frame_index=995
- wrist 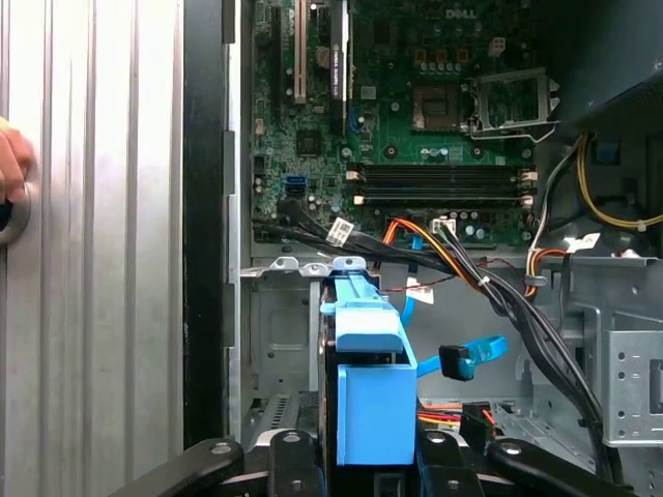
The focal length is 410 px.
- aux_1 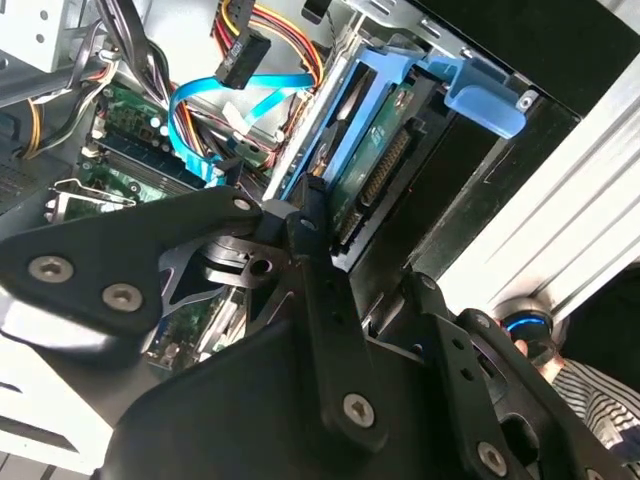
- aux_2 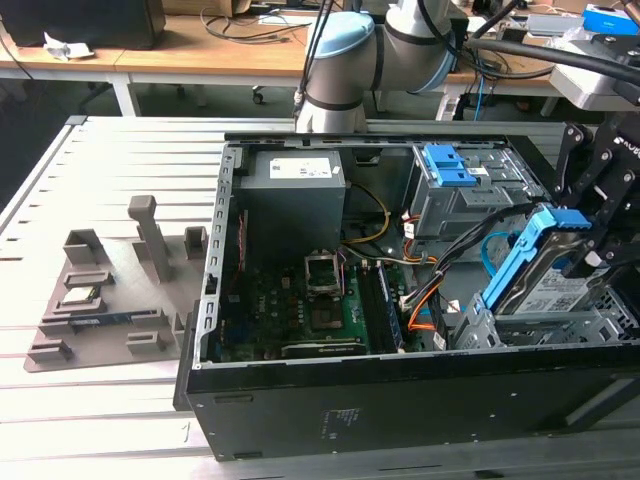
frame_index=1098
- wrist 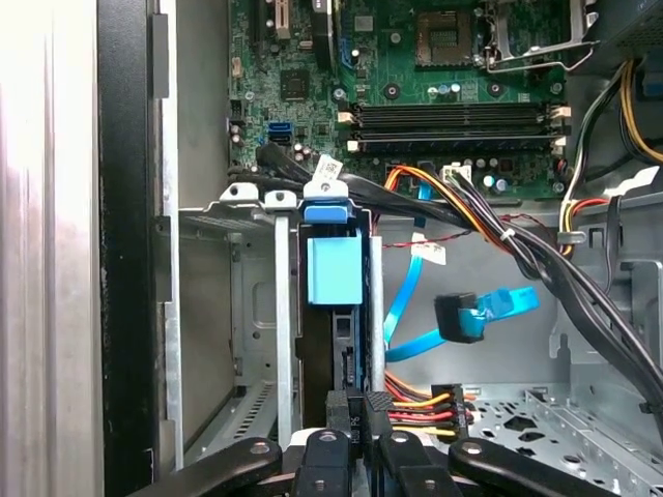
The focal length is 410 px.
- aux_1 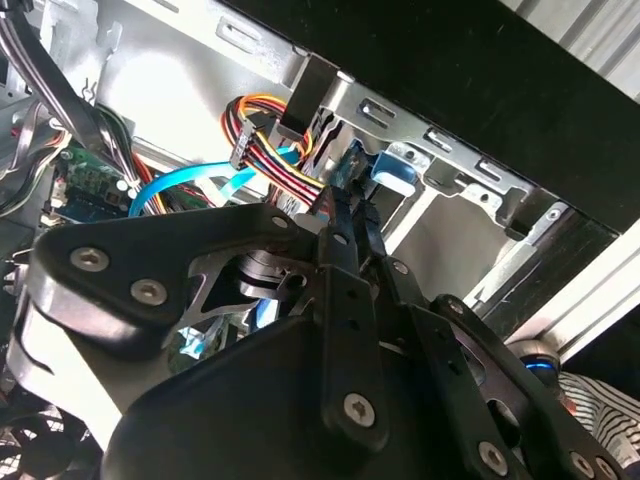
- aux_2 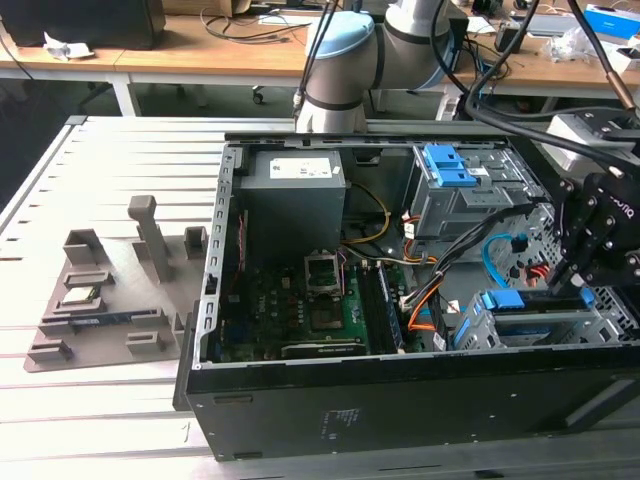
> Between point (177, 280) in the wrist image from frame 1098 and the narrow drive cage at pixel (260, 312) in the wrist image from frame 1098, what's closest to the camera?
point (177, 280) in the wrist image from frame 1098
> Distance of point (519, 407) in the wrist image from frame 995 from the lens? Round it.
approximately 14 in
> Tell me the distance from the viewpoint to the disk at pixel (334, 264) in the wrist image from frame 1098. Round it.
approximately 6 in
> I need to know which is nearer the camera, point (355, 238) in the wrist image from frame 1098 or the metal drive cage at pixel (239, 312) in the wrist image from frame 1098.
point (355, 238) in the wrist image from frame 1098
